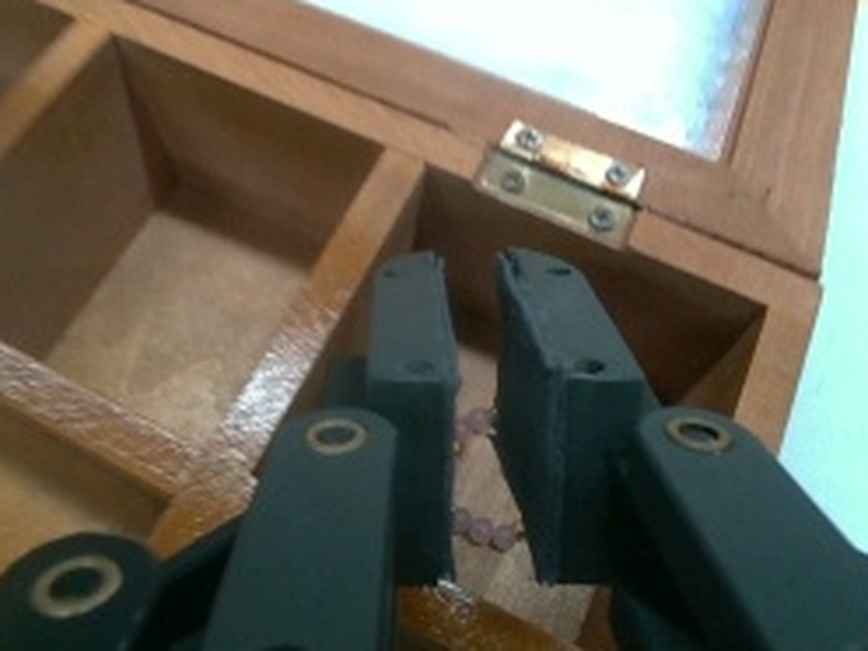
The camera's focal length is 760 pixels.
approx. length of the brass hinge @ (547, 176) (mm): 26
